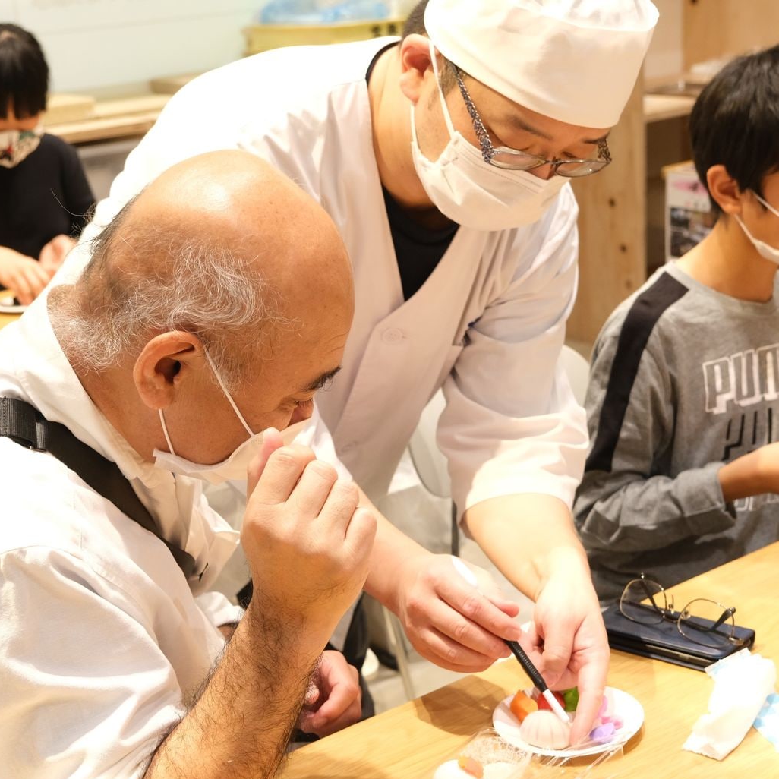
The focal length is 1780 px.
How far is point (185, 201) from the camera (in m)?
1.463
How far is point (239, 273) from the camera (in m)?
1.445
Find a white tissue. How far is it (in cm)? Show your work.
Pixel: (732, 703)
Endpoints: (704, 755), (759, 655)
Size in the image = sqrt((759 - 704)^2 + (755 - 655)^2) = 114 px
Real size: about 10.2 cm
Distance from the camera = focal length * real size / size in the image = 1780 * 10.2 / 114 = 159.3 cm
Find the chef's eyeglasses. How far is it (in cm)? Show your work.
Pixel: (526, 157)
Endpoints: (461, 96), (592, 175)
Size in the image = sqrt((592 - 461)^2 + (175 - 96)^2) = 153 px
Real size: about 15.3 cm
Distance from the camera = focal length * real size / size in the image = 1780 * 15.3 / 153 = 178.0 cm
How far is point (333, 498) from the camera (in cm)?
142.6
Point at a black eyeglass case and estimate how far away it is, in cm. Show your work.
Pixel: (668, 641)
Endpoints: (607, 632), (750, 648)
Size in the image = sqrt((750 - 607)^2 + (648 - 632)^2) = 144 px
Real size: about 13.9 cm
Distance from the camera = focal length * real size / size in the image = 1780 * 13.9 / 144 = 171.8 cm
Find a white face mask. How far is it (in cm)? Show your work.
Pixel: (480, 182)
Endpoints: (410, 121), (535, 219)
Size in the image = sqrt((535 - 410)^2 + (219 - 121)^2) = 159 px
Real size: about 16.3 cm
Distance from the camera = focal length * real size / size in the image = 1780 * 16.3 / 159 = 182.5 cm
